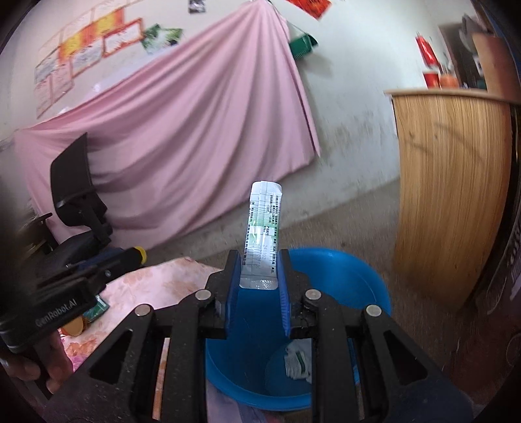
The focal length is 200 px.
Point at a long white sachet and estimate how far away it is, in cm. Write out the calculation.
Position in the image: (261, 235)
Edges: (246, 234), (278, 236)
Span in pixels = sqrt((278 - 246)**2 + (236 - 234)**2) = 32 px
Real span ~ 2.1 cm
Depth = focal length * real span / span in pixels = 200 * 2.1 / 32 = 13.1 cm
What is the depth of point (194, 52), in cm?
76.9
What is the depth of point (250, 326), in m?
0.333
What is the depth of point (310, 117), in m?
1.005
